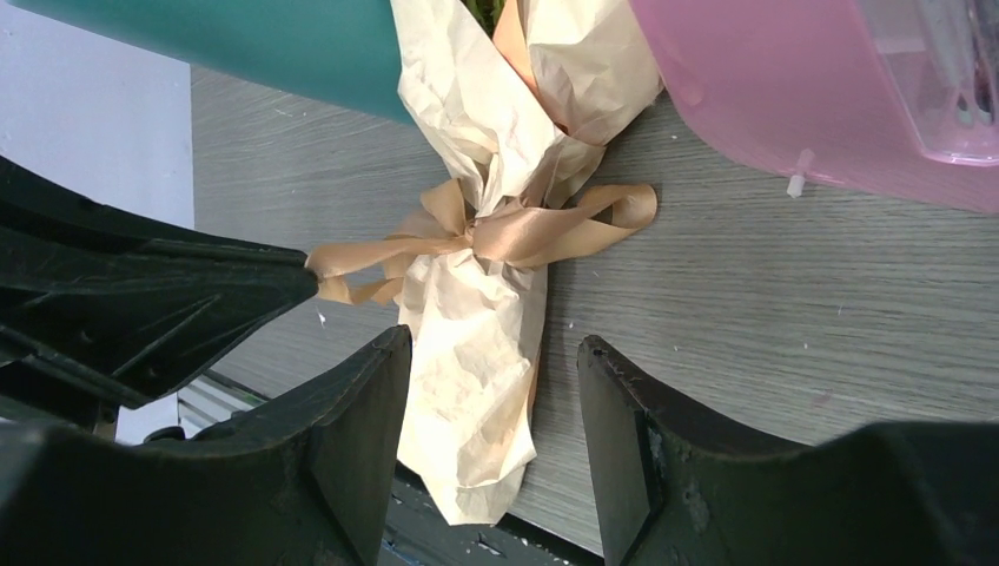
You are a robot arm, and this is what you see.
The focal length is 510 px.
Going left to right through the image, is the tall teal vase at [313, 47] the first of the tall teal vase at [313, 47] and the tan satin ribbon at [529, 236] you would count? yes
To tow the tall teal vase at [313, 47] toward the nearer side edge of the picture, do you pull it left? yes
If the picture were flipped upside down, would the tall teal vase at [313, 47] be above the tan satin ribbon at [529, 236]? no
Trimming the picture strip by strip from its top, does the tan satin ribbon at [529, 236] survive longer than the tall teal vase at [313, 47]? yes
